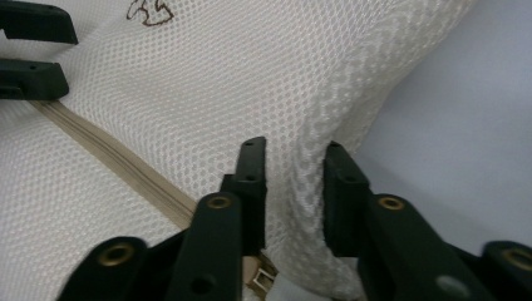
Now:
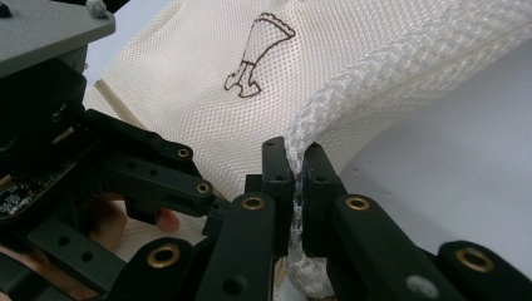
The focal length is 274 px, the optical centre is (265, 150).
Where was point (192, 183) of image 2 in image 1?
moved
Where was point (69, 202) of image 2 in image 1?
moved
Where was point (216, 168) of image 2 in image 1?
[122, 115]
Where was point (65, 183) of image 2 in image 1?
moved
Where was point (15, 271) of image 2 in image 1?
moved
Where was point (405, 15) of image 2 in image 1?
out of view
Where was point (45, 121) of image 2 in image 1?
moved
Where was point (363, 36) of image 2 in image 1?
out of view
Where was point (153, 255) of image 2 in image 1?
on the gripper
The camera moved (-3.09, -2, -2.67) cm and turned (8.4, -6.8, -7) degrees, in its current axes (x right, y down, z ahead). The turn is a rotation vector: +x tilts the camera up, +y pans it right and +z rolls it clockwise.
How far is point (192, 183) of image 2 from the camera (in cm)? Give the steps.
Match in image 1: it moved, so can't triangulate
Depth ≈ 12.1 cm
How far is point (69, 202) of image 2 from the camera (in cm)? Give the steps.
Match in image 1: it moved, so can't triangulate
Depth ≈ 11.1 cm
